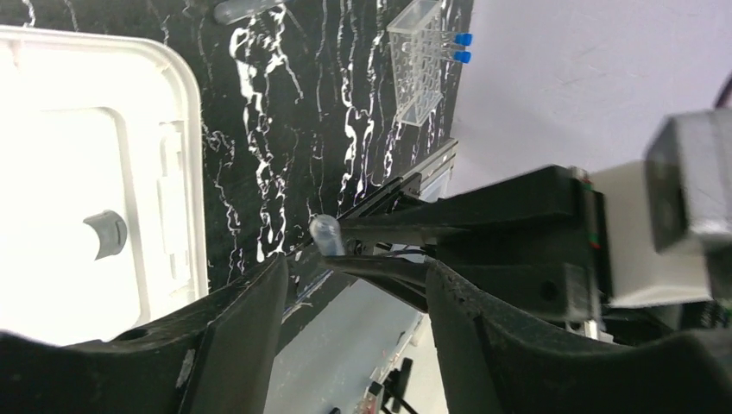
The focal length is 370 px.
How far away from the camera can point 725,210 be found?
106 mm

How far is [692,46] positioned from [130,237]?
75.0 cm

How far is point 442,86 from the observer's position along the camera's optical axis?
63.3cm

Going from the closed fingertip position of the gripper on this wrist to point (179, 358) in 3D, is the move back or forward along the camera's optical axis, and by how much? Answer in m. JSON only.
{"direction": "back", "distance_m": 0.090}

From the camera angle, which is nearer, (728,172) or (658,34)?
(728,172)

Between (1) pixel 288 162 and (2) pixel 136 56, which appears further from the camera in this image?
(1) pixel 288 162

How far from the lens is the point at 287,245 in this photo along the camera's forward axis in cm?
38.8

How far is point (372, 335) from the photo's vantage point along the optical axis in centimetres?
73.3

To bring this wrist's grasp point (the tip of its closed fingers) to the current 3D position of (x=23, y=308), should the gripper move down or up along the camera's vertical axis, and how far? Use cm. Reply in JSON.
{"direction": "down", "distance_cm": 3.3}

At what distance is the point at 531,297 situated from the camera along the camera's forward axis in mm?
153

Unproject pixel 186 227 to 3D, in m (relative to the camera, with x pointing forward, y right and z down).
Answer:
(0.259, -0.120, 0.012)

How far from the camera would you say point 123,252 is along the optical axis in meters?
0.228

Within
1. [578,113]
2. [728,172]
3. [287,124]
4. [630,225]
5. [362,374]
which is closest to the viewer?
[728,172]

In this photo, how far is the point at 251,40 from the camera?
0.874 ft

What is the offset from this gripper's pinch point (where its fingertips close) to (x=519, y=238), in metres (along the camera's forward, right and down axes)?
(0.022, 0.076, -0.005)

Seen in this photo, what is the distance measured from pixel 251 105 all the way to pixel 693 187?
264 mm

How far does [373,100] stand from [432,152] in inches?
11.09

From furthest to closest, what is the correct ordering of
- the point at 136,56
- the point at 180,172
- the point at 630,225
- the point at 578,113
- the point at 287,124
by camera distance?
the point at 578,113 → the point at 287,124 → the point at 180,172 → the point at 136,56 → the point at 630,225

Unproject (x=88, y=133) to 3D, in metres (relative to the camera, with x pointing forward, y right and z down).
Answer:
(0.191, -0.141, -0.040)

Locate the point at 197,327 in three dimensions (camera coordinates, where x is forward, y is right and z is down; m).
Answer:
(0.071, -0.031, 0.022)

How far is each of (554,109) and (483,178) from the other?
0.195 meters

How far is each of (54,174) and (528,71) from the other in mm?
698

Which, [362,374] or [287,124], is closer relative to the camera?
[287,124]

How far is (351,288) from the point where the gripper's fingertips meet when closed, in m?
0.432

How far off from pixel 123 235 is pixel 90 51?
103 millimetres

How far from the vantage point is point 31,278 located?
0.189 meters

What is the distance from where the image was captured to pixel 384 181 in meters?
0.548
